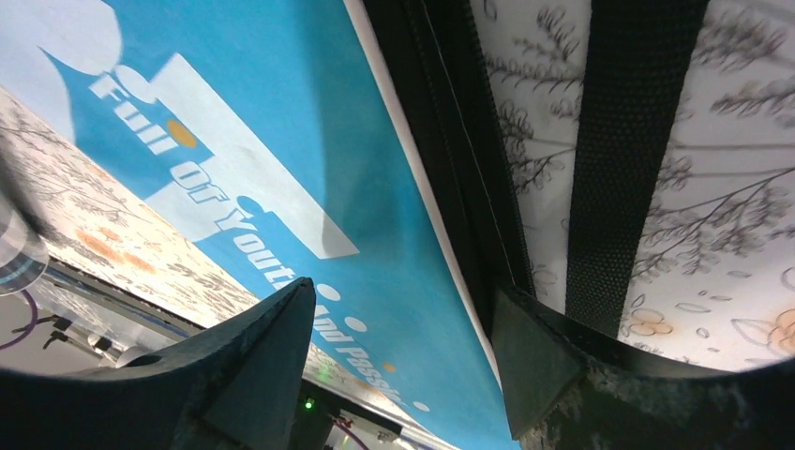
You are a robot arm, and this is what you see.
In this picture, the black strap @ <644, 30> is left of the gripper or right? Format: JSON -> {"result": "right"}
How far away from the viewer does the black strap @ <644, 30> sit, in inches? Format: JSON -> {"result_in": 2.9}
